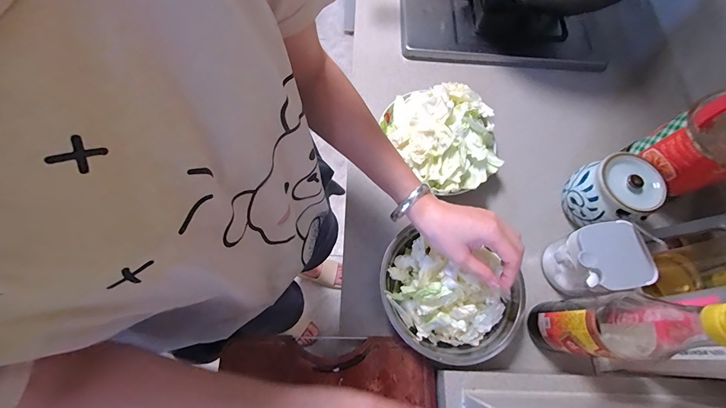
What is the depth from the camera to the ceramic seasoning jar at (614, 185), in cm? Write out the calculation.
Opposite edges: (561, 200), (666, 185)
Actual size across the line of sight ≈ 15.9 cm
Apparent size = √((666 − 561)² + (200 − 185)²) = 106 px
Focal length ≈ 320 px
Depth = focal length × actual size / apparent size = 320 × 15.9 / 106 = 48.0 cm
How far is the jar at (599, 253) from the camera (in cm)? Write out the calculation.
Opposite edges: (541, 269), (650, 251)
Actual size across the line of sight ≈ 15.2 cm
Apparent size = √((650 − 541)² + (269 − 251)²) = 110 px
Depth = focal length × actual size / apparent size = 320 × 15.2 / 110 = 44.2 cm
